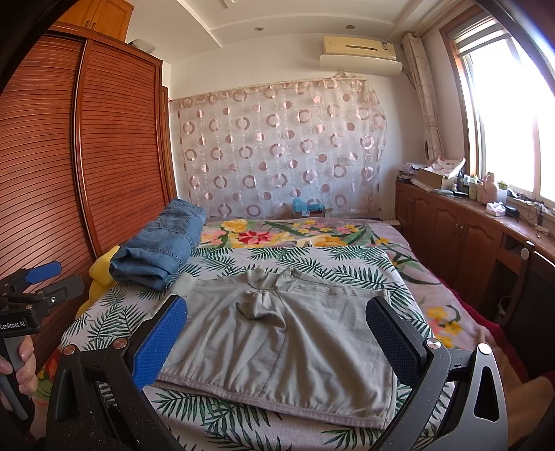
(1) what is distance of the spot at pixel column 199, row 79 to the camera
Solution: 1.93m from the camera.
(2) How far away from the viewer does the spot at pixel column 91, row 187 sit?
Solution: The spot at pixel column 91, row 187 sits about 0.75m away.
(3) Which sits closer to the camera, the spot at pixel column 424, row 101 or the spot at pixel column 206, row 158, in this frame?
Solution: Pretty sure it's the spot at pixel column 424, row 101.
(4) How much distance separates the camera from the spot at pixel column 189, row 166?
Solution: Maybe 2.28m.
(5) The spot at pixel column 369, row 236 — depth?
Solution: It's about 1.15m away.
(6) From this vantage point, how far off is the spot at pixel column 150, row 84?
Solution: About 1.03m.
